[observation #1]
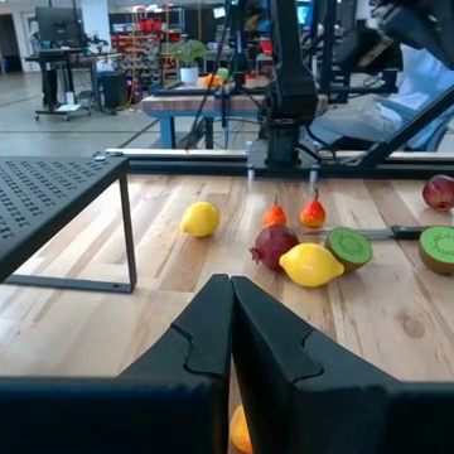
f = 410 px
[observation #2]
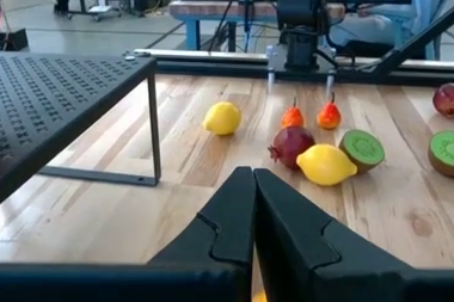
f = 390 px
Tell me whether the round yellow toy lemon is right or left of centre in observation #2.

right

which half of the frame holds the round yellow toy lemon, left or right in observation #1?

right

